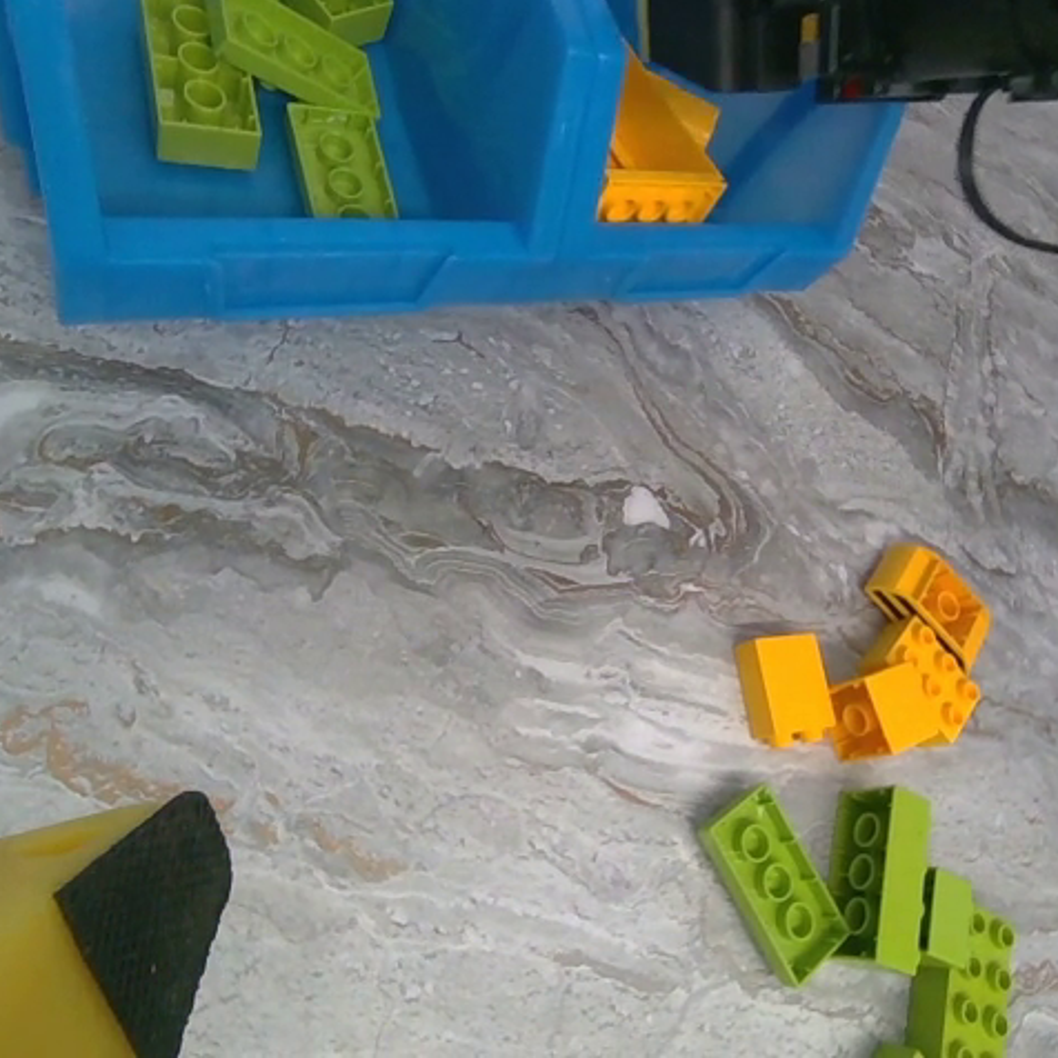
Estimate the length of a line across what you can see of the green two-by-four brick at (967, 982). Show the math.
Real size ≈ 3.9 cm
Edge pixels: (913, 978), (1011, 986)
Size in pixels = √((1011 − 913)² + (986 − 978)²) = 98 px
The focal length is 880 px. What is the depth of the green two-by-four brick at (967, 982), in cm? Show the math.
Distance from the camera = focal length × real size ÷ size in pixels = 880 × 3.9 ÷ 98 = 35.0 cm
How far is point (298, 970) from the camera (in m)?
0.245
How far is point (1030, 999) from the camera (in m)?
0.369
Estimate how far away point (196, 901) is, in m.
0.090
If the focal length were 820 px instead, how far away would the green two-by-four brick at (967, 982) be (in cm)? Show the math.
Distance from the camera = focal length × real size ÷ size in pixels = 820 × 3.9 ÷ 98 = 32.6 cm
